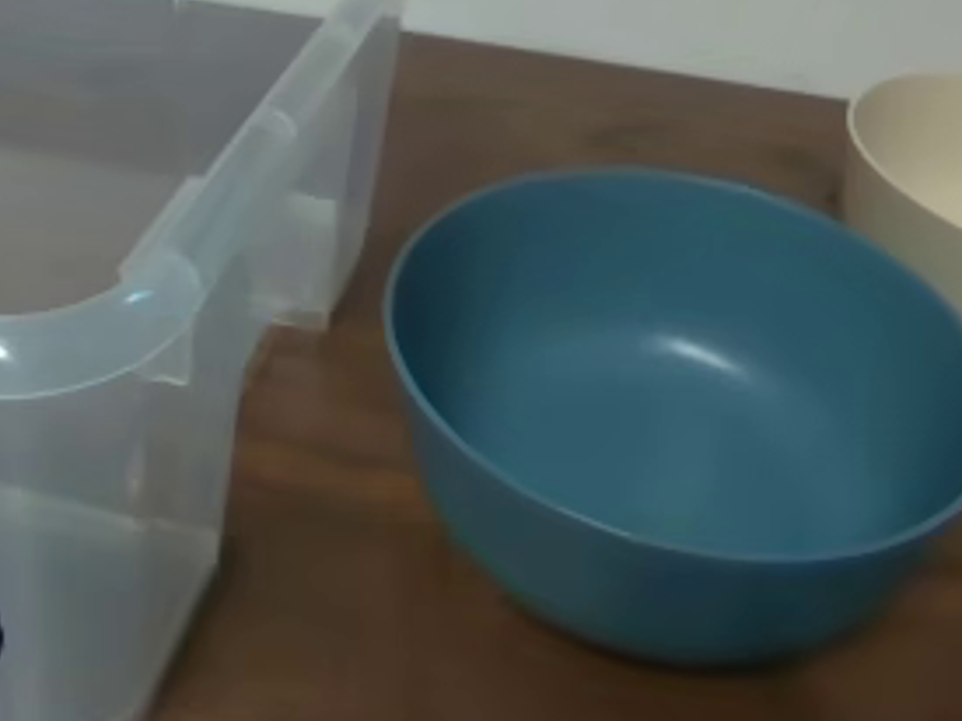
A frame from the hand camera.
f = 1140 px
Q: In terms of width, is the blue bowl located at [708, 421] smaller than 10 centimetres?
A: No.
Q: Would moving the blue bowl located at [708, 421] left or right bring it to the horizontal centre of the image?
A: Left.
